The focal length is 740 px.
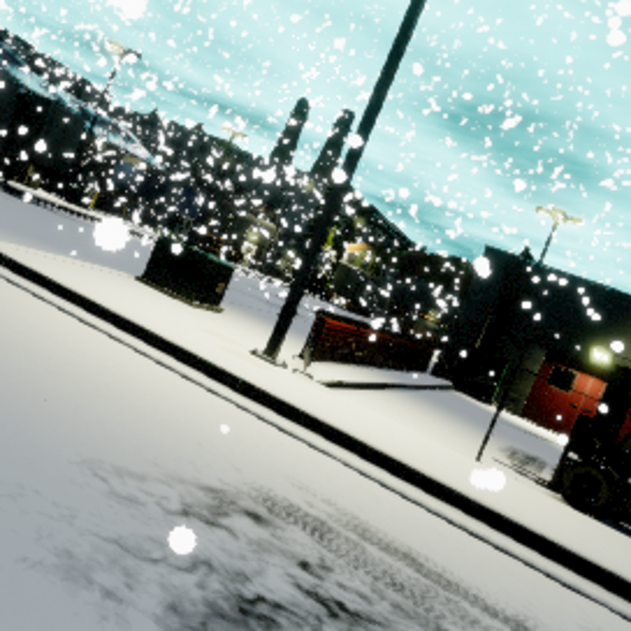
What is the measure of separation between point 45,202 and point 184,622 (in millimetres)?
33951

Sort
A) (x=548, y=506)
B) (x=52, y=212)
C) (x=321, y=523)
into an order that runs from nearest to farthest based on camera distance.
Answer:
(x=321, y=523)
(x=548, y=506)
(x=52, y=212)

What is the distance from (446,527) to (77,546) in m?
4.84

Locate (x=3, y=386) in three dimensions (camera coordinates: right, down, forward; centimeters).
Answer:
(-247, 56, 559)

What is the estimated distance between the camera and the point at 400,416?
13.7m

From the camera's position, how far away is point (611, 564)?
8184 millimetres

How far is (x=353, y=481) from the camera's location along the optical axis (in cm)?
798

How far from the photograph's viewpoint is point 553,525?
9.08 m

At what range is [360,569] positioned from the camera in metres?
5.52

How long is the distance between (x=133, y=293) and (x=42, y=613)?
10108 millimetres

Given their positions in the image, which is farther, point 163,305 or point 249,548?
point 163,305

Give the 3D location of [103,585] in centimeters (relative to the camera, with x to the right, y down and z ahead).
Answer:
(-102, 126, 354)

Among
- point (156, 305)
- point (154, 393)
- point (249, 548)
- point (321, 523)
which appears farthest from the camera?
point (156, 305)

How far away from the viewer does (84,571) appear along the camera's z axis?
3.57 metres

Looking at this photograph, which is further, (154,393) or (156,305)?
(156,305)

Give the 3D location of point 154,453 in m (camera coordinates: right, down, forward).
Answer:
(-1.28, 1.06, 5.78)

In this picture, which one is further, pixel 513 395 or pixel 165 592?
pixel 513 395

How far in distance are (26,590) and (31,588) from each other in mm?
30

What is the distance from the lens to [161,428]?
6564 millimetres

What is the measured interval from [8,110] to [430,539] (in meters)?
26.3

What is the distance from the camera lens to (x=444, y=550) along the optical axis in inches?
277

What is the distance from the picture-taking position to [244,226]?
74144 millimetres

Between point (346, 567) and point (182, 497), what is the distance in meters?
1.22
